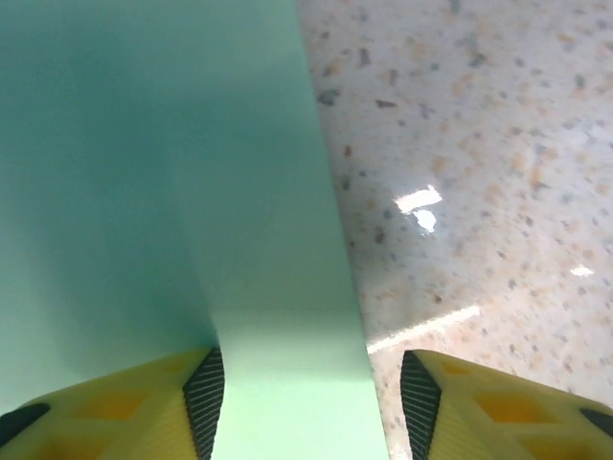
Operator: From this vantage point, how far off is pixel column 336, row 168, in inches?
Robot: That's 3.2 in.
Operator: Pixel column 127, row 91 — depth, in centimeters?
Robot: Roughly 6.8 cm from the viewpoint.
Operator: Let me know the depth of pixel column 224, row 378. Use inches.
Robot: Close to 3.7 in.
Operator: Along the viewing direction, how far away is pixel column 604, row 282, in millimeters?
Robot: That's 109 mm.
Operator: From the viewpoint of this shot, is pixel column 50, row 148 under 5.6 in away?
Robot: yep
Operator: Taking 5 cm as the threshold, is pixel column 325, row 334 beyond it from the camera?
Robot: yep
